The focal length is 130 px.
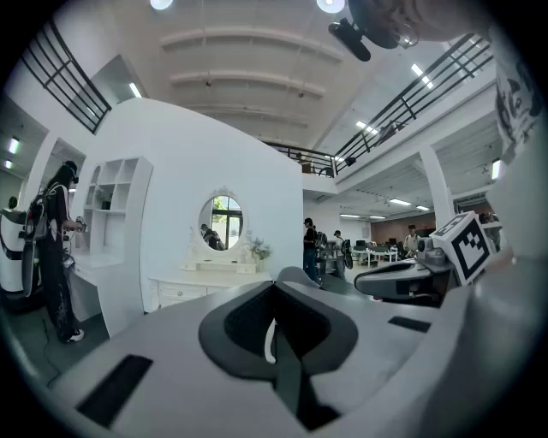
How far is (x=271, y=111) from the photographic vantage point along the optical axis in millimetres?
4214

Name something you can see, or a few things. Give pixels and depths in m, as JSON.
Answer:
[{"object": "dressing table", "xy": [193, 283], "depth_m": 0.819}]

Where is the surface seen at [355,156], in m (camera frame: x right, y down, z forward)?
(2.229, -1.685, 2.967)

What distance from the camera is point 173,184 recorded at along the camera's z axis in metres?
1.267

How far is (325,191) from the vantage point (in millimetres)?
3432

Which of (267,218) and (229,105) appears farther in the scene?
(229,105)

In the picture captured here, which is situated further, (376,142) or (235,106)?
(235,106)

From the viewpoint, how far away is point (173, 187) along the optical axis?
1.262 metres

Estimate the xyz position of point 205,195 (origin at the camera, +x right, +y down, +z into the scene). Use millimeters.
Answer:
(-751, -252, 1322)

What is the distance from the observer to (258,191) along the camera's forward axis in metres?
1.470

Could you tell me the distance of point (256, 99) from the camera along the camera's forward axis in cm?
376.9

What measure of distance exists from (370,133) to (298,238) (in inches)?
126.14

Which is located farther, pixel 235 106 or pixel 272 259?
pixel 235 106

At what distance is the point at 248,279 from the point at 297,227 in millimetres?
820

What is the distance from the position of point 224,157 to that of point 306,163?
119.35 inches

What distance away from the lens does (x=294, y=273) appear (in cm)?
136.5

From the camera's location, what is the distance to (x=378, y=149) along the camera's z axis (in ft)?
6.534

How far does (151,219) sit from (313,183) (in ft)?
11.501
